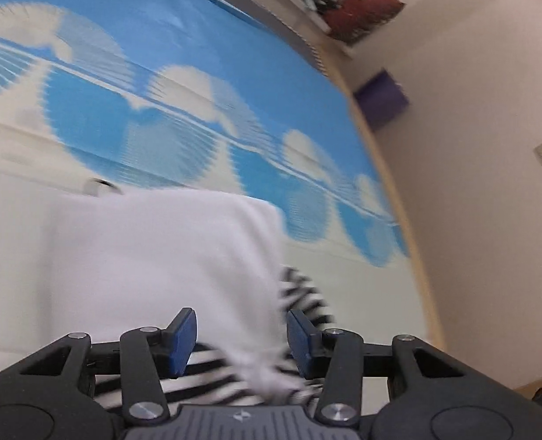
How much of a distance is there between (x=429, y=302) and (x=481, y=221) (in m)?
0.466

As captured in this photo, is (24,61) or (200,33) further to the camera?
(200,33)

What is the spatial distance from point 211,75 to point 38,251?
459mm

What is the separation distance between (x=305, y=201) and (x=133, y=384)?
1.737 ft

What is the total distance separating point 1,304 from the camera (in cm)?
16.7

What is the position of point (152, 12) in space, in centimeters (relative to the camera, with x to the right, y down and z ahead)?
(-22.4, -41.7, 51.9)

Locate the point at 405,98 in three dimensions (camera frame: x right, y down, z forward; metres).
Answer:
(0.587, -0.531, 1.265)

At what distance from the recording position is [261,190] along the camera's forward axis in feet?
1.617

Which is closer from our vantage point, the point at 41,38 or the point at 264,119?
the point at 41,38

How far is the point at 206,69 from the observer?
55.0 cm

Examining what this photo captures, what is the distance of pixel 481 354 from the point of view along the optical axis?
925 millimetres

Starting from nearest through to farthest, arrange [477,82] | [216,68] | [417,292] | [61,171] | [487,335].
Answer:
[61,171] → [216,68] → [417,292] → [487,335] → [477,82]

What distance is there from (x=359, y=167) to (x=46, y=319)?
854 mm

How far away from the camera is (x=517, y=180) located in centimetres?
95.5

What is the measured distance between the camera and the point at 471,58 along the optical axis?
113.3 cm

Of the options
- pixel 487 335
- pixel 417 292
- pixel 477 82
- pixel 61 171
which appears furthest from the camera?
pixel 477 82

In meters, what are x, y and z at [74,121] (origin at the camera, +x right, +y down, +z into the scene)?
(-0.210, -0.111, 0.297)

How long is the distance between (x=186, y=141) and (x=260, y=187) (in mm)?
134

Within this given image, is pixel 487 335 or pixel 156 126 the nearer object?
pixel 156 126

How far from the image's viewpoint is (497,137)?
1.029m

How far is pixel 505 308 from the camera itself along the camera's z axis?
2.986 feet

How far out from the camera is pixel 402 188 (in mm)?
1294

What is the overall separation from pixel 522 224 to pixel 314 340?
47.90 inches
